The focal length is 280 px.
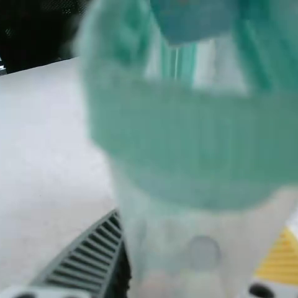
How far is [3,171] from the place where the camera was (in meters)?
0.30

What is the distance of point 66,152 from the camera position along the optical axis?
31.5cm

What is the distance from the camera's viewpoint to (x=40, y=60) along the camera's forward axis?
1.945 ft

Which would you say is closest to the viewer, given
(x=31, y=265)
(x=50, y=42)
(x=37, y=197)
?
(x=31, y=265)

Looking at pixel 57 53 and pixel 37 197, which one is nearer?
pixel 37 197

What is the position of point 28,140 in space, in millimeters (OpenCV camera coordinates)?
(-139, -10, 332)

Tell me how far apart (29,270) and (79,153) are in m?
0.13

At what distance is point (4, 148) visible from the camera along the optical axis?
12.85 inches

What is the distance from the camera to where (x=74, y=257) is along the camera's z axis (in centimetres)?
9.0

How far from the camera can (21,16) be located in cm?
50.9

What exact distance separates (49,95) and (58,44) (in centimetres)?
23.3

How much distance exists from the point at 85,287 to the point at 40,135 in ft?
0.93

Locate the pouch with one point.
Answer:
[209,142]

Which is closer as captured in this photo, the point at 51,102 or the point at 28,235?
the point at 28,235

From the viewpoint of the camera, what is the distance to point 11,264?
234 millimetres

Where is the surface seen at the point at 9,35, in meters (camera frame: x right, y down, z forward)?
(-0.263, -0.213, 0.541)

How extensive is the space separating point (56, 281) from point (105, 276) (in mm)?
14

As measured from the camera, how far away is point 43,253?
23.9 centimetres
